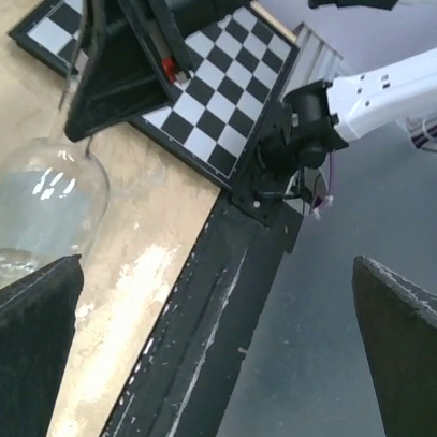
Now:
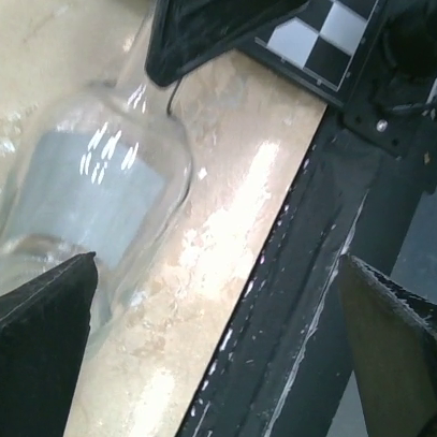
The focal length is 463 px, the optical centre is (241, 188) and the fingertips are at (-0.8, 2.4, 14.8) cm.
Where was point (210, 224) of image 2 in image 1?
[140, 261]
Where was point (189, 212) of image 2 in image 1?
[125, 251]
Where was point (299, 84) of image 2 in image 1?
[203, 172]
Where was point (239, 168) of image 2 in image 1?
[161, 224]
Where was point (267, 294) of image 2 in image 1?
[179, 314]
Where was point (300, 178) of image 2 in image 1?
[202, 235]
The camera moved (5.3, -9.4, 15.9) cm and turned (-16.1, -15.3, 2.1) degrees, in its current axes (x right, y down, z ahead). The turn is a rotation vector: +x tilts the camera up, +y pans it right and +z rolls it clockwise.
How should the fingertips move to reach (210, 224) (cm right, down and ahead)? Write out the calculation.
Match in image 1: (140, 261)
Lens distortion: small
With the camera's turn undone = (140, 261) rotated by (16.1, 15.3, -2.1) degrees = (266, 130)
Parallax in y = 130 - 224 = -94 px
Pixels from centre = 130 - 188 = -58 px
Depth = (focal length × move down - pixels from centre × move ahead) / parallax = (463 × (-9.4) - (-58) × 15.9) / (-94) = (-4352.2 - (-922.2)) / (-94) = -3430 / (-94) = 36.5 cm
Right of the camera = (x - centre x) × depth / focal length = (210 - 241) × 36.5 / 463 = -2.4 cm
Down from the camera = (y - centre y) × depth / focal length = (224 - 188) × 36.5 / 463 = 2.8 cm
From the fingertips = (right, down, depth) - fingertips = (-2.4, 2.8, 36.5) - (-0.8, 2.4, 14.8) = (-1.6, 0.4, 21.7) cm
Between the fingers? no
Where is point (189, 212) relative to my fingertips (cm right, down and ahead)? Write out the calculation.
Match in image 1: (125, 251)
Lens distortion: small
With the camera's turn undone = (125, 251) rotated by (16.1, 15.3, -2.1) degrees = (252, 121)
Parallax in y = 121 - 212 = -91 px
Pixels from centre = 121 - 188 = -67 px
Depth = (focal length × move down - pixels from centre × move ahead) / parallax = (463 × (-9.4) - (-67) × 15.9) / (-91) = (-4352.2 - (-1065.3)) / (-91) = -3286.9 / (-91) = 36.1 cm
Right of the camera = (x - centre x) × depth / focal length = (189 - 241) × 36.1 / 463 = -4.1 cm
Down from the camera = (y - centre y) × depth / focal length = (212 - 188) × 36.1 / 463 = 1.9 cm
From the fingertips = (right, down, depth) - fingertips = (-4.1, 1.9, 36.1) - (-0.8, 2.4, 14.8) = (-3.3, -0.5, 21.3) cm
Between the fingers? no
